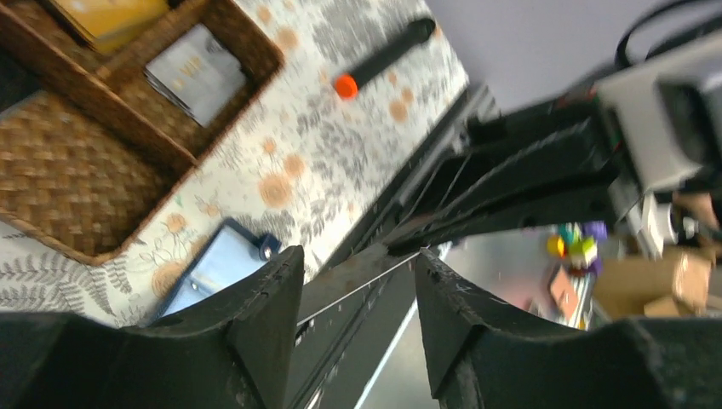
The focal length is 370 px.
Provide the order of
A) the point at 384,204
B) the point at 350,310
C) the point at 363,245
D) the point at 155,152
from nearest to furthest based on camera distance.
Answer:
the point at 155,152 < the point at 350,310 < the point at 363,245 < the point at 384,204

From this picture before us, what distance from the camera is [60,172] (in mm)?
312

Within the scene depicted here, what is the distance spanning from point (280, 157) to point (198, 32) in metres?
0.158

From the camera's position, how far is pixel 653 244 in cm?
123.8

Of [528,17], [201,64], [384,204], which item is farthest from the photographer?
[528,17]

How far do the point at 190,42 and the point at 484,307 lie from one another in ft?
1.366

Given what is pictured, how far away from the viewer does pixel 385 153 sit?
56.1cm

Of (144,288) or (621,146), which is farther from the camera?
(144,288)

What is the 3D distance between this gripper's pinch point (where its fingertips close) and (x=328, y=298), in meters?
0.070

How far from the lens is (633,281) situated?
2.783 meters

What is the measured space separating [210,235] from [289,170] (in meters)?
0.124

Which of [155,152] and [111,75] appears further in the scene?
[155,152]

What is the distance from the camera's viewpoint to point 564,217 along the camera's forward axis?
0.611 ft

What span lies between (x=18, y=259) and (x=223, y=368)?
338mm

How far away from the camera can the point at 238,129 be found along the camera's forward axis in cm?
41.9

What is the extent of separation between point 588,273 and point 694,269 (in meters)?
2.624

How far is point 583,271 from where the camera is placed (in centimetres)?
85.7

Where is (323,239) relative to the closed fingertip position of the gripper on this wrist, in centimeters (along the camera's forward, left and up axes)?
(31.9, 4.8, -2.0)

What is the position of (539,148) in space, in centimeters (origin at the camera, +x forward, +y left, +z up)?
(17.8, -8.6, 2.9)

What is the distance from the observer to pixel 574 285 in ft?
2.807

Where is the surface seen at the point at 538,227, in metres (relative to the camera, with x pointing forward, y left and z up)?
(0.195, -0.094, -0.010)

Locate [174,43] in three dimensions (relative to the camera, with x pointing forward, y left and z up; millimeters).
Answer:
(374, 194, 170)

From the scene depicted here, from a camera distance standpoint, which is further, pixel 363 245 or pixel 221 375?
pixel 363 245

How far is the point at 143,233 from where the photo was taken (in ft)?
1.132

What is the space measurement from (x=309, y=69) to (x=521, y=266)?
0.564m

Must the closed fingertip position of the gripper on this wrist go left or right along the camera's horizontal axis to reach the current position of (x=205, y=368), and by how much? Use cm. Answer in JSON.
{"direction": "left", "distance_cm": 2.2}

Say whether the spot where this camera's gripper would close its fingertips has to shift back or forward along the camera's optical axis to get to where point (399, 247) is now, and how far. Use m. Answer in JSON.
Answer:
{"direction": "forward", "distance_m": 0.067}
